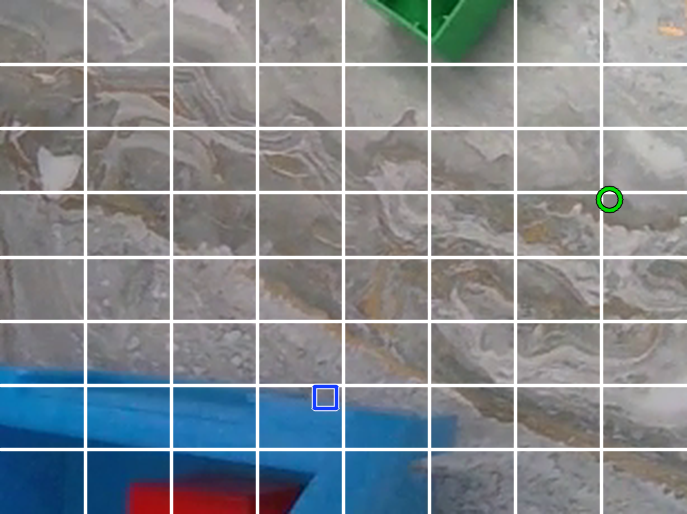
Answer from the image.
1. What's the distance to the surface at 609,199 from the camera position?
22.9 centimetres
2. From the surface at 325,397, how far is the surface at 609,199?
9.6 centimetres
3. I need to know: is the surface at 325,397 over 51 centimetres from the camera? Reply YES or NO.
NO
